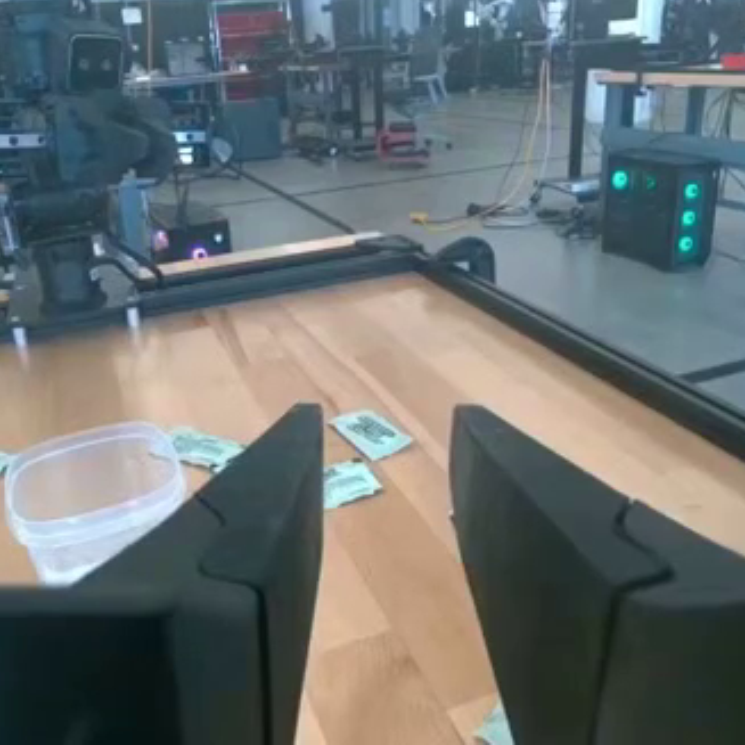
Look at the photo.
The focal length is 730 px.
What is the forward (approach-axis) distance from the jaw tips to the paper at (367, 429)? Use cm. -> 34.5
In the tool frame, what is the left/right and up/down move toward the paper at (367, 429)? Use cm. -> right: 2.2 / down: 17.9
